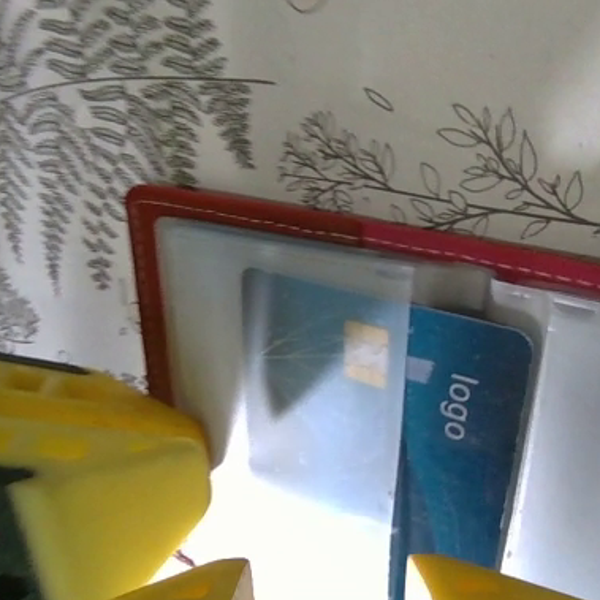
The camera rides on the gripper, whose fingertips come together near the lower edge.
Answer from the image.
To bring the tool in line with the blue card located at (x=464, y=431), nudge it right.
